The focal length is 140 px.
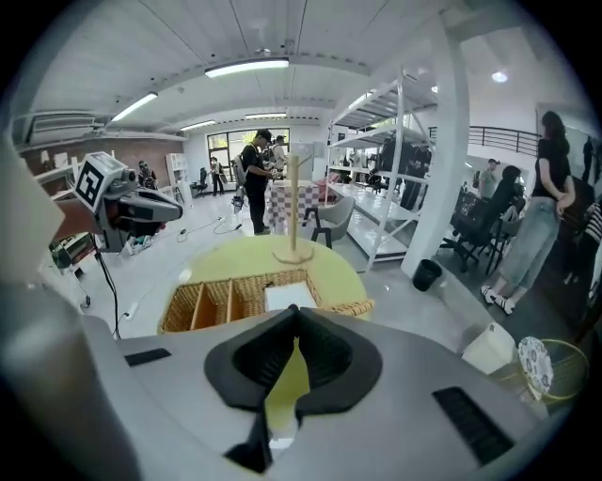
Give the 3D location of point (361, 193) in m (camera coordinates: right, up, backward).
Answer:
(0.998, 0.707, -2.140)

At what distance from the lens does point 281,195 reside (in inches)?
69.15

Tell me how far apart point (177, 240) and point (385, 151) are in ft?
10.17

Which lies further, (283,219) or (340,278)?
(283,219)

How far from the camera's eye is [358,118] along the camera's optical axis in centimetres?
176.9

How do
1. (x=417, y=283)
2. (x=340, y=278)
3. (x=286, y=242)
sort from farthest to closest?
(x=417, y=283), (x=286, y=242), (x=340, y=278)

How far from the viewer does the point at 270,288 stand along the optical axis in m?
0.30

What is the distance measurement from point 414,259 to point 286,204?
1.67 metres

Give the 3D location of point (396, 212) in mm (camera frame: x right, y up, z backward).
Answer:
(1089, 280, -1412)

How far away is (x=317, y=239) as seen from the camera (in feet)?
3.33

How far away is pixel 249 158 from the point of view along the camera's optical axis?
1.55m

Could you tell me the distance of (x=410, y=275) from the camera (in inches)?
53.24

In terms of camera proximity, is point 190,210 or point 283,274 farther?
point 190,210

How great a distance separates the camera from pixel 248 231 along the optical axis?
2.32 meters

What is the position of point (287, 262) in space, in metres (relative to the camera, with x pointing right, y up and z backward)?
(-0.044, -0.088, -0.491)

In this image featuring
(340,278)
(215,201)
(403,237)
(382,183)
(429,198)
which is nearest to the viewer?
(340,278)

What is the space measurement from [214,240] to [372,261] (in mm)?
2223

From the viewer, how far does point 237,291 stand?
0.31 metres

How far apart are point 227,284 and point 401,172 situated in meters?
1.46

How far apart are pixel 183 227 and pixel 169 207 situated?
3103 mm

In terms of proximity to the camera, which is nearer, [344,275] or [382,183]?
[344,275]

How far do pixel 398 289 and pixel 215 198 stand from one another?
530.2 centimetres

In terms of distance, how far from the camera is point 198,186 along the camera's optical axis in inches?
181.96
